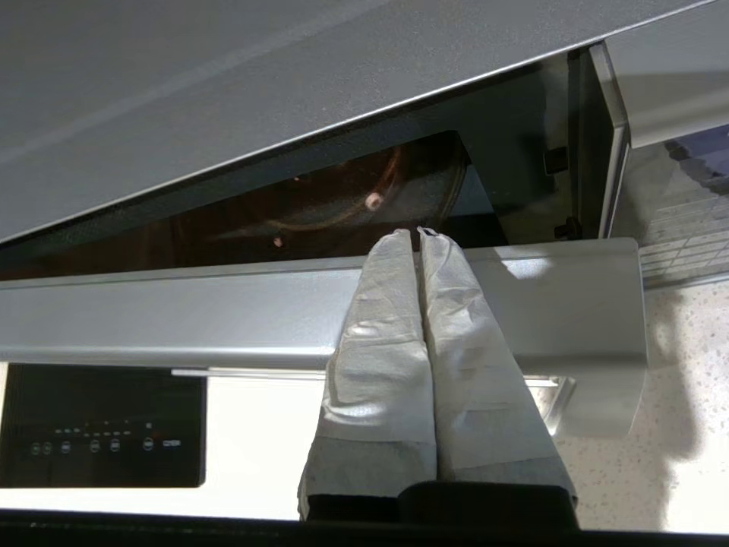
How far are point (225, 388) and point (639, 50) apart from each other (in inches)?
17.53

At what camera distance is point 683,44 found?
11.5 centimetres

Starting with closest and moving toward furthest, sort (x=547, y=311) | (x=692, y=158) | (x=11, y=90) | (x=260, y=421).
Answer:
(x=547, y=311)
(x=692, y=158)
(x=11, y=90)
(x=260, y=421)

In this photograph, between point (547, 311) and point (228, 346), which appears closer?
point (547, 311)

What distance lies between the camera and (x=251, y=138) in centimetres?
16.0

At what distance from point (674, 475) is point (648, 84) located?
12.71 inches

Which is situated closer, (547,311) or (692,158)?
(547,311)

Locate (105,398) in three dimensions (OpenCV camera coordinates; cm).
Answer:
(-28.2, 13.6, 53.2)

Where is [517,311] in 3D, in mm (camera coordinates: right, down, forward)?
(36, 9, 115)

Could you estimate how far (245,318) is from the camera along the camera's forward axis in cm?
14.5

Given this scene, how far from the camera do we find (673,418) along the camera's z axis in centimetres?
34.3

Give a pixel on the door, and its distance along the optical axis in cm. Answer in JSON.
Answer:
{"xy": [183, 311], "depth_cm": 15.8}

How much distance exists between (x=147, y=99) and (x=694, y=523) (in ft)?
1.348

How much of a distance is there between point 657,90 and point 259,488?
443mm

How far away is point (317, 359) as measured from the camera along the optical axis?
135 millimetres

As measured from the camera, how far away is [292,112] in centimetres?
15.6

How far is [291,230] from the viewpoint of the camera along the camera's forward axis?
0.425 m

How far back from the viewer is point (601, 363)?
10.7cm
